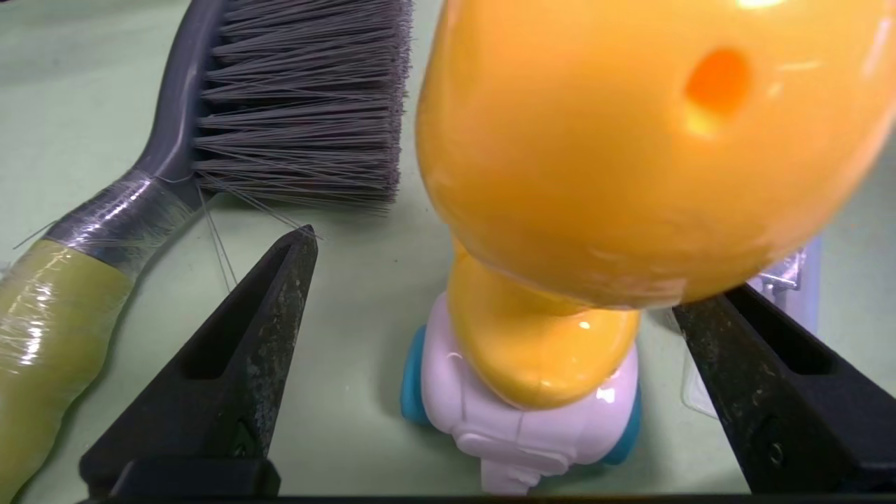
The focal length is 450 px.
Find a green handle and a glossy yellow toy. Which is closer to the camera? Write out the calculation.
Green handle: pixel (64, 289), depth ≈ 11.3 cm
Glossy yellow toy: pixel (652, 134), depth ≈ 3.9 cm
Comparison: 3.9 < 11.3
Closer: glossy yellow toy
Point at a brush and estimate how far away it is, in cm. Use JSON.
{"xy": [278, 121], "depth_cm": 13.0}
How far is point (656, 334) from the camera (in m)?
0.137
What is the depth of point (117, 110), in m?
0.182
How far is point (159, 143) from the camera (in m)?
0.129
